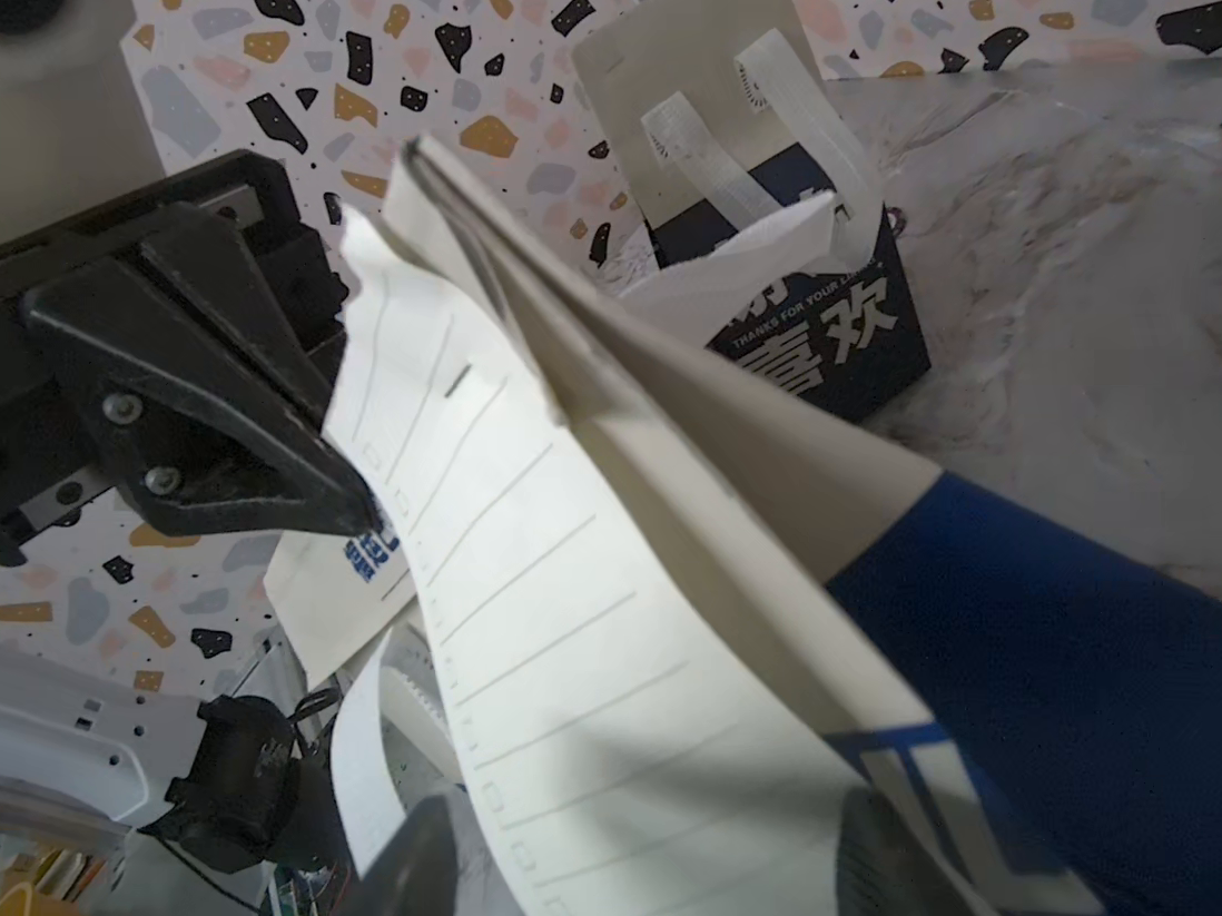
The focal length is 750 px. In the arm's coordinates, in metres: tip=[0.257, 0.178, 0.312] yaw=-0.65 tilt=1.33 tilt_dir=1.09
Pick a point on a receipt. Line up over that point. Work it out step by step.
Receipt: at (582, 668)
Spot straight below the gripper: (672, 843)
Error right in the image ≈ -0.006 m
Error up in the image ≈ 0.017 m
Image right, in the arm's axes = (cos(yaw), sin(yaw)) = (cos(-0.65), sin(-0.65)) = (0.796, -0.605)
Image up, in the arm's axes = (-sin(yaw), cos(yaw)) = (0.605, 0.796)
Move = error right × image right + error up × image up = -0.006 × (0.796, -0.605) + 0.017 × (0.605, 0.796) = (0.006, 0.017) m
Goal = tip + move = (0.257, 0.178) + (0.006, 0.017) = (0.263, 0.195) m
Distance to move = √(0.006² + 0.017²) = 0.018 m
Lined up before moving (within 0.02 m)? 0.018 < 0.02, so yes
